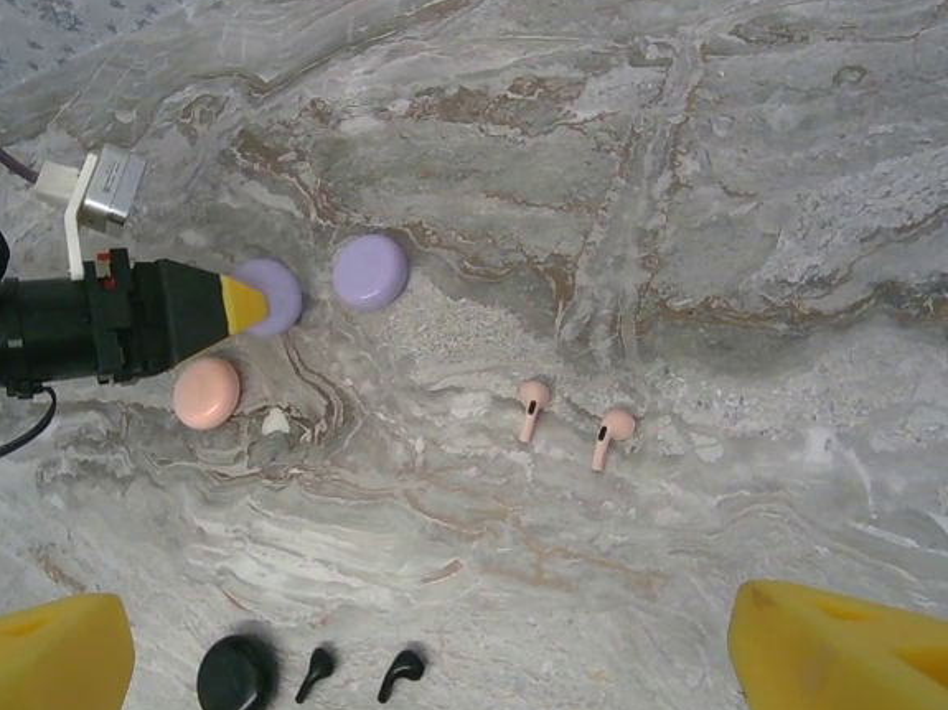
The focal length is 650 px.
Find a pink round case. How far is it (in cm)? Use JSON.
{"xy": [206, 392], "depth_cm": 42.3}
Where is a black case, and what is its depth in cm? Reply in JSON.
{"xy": [236, 681], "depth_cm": 35.8}
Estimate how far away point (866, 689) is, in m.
0.067
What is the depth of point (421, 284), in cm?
40.1
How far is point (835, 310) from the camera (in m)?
0.301
